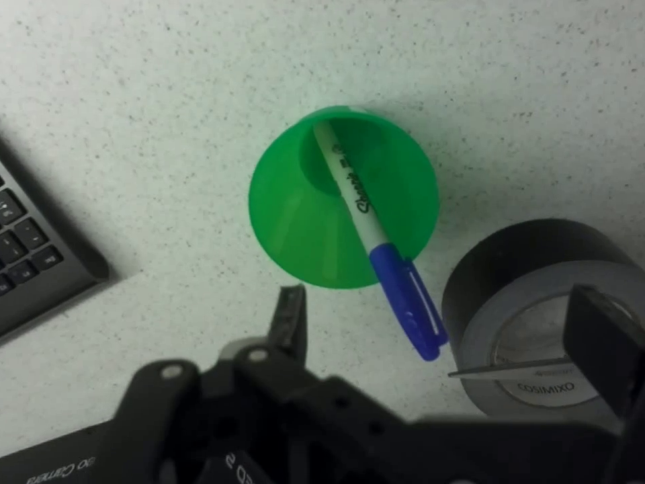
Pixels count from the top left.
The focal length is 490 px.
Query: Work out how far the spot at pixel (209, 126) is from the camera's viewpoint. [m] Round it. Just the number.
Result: 0.27
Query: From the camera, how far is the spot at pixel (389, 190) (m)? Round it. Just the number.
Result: 0.23
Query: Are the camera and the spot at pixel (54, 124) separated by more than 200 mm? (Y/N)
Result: Y.
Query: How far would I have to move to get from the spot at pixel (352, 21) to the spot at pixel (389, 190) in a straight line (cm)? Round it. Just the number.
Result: 9
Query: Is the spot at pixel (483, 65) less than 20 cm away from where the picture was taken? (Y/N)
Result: N.
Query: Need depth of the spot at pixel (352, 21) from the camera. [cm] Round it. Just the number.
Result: 24
